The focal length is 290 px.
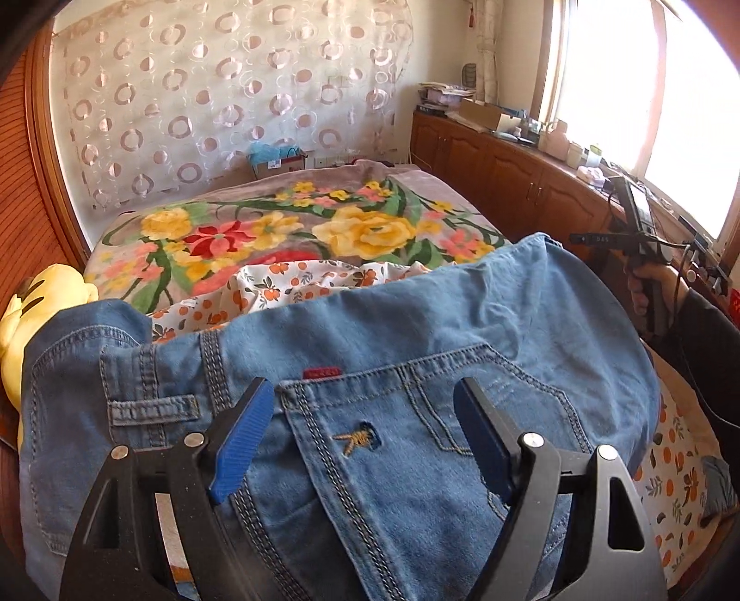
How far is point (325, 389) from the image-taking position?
0.471 feet

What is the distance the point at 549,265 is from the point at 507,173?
124.4 cm

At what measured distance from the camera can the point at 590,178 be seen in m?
0.86

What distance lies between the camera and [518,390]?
159 mm

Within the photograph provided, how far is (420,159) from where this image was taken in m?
1.81

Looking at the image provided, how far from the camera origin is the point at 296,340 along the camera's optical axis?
155 millimetres

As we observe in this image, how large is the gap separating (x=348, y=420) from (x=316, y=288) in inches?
17.93

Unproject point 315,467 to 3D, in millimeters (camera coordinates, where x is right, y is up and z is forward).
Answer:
(-22, -72, 117)

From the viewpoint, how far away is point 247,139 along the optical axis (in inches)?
54.34

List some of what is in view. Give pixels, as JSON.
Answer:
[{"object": "yellow plush toy", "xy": [28, 333]}]

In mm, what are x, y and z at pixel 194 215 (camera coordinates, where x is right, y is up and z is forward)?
(-583, 330, 819)

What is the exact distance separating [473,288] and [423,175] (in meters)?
1.15

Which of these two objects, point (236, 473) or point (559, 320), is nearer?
point (236, 473)

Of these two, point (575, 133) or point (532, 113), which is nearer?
point (575, 133)

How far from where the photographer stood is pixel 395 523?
102 mm

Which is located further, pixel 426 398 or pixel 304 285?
pixel 304 285

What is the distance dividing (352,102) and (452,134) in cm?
65.4

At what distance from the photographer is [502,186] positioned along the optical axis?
127.8cm
